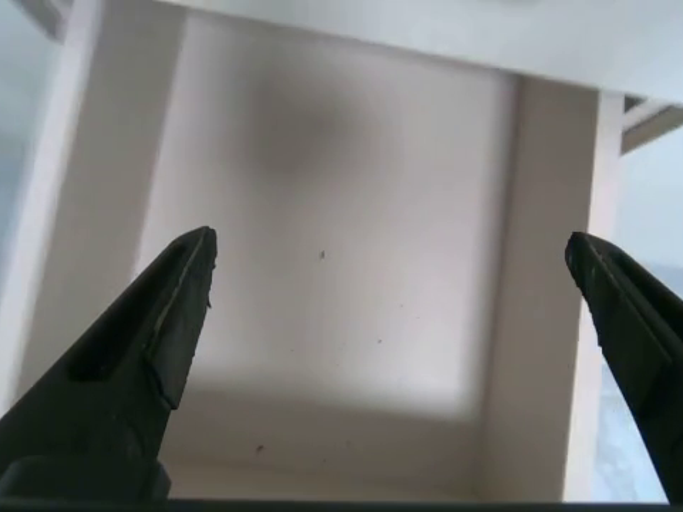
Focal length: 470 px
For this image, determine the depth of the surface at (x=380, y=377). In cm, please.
About 41.6 cm.
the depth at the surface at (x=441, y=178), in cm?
About 43.6 cm.
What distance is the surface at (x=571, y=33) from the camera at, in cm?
About 23.3 cm.
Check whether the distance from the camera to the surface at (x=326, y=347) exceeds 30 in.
No.
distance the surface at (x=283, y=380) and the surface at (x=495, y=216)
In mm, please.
About 245 mm.
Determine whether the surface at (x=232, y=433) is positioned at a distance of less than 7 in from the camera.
No.
